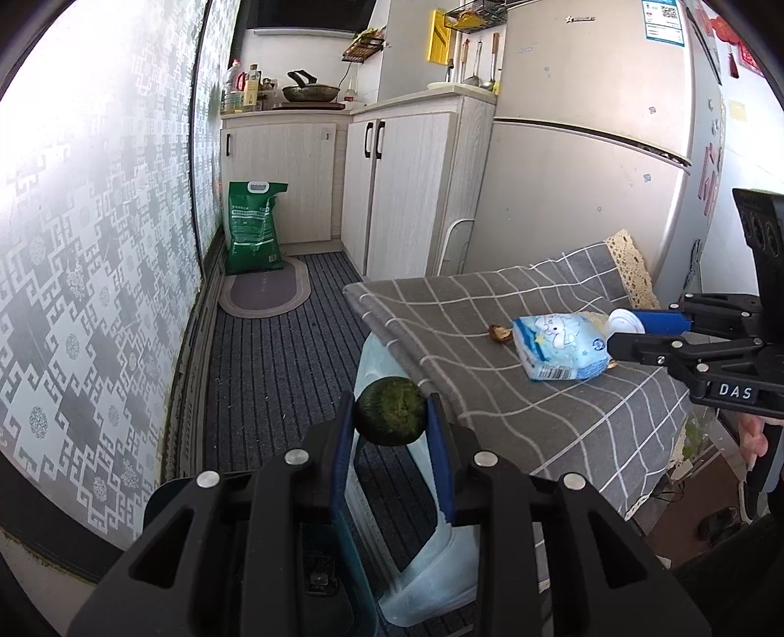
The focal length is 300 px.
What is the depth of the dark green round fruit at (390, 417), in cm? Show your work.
Physical size ~ 2.7 cm
Opposite edges: (390, 377), (390, 446)
Size in pixels = 446 - 377 = 69 px
Depth = focal length * physical size / size in pixels = 300 * 2.7 / 69 = 11.7 cm
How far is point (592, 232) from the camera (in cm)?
34.5
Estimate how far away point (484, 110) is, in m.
0.499
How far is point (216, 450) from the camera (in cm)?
55.0
